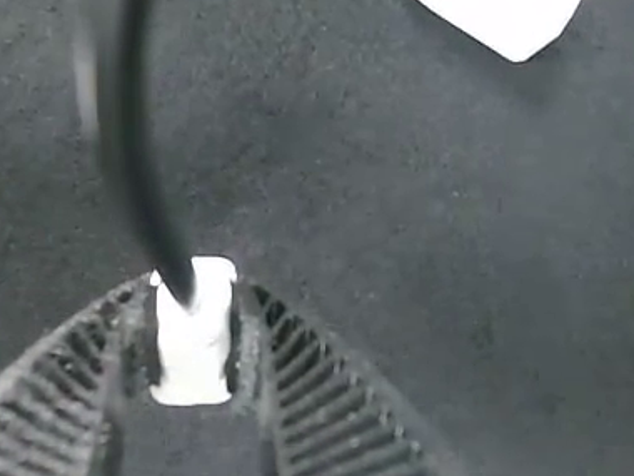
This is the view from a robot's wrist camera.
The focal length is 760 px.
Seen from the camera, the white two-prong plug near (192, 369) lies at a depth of 12.4 cm.
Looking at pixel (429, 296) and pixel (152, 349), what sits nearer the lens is pixel (152, 349).
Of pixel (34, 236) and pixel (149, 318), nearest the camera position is pixel (149, 318).
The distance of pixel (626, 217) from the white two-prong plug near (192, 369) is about 17.9 cm.
